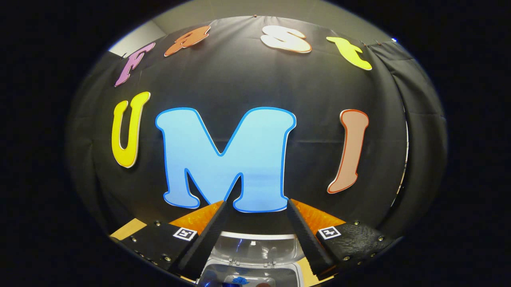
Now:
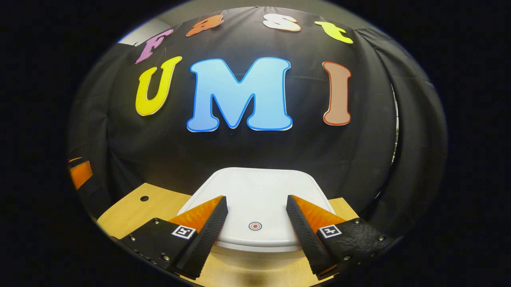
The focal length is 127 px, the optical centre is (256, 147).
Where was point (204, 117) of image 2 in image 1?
[182, 194]
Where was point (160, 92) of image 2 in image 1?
[130, 143]
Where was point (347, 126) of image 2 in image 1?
[350, 187]
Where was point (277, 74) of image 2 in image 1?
[276, 140]
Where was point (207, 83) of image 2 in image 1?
[177, 152]
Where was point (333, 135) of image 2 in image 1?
[334, 200]
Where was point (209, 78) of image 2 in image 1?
[179, 145]
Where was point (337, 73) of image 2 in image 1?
[355, 125]
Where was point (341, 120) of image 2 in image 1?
[346, 184]
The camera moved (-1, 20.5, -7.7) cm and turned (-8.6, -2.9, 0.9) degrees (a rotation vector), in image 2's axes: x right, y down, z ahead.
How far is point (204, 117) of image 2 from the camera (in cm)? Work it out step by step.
In image 1: (182, 194)
Lens distortion: too large to triangulate
Depth ≈ 37.4 cm
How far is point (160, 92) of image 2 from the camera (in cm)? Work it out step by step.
In image 1: (130, 143)
Lens distortion: too large to triangulate
Depth ≈ 34.9 cm
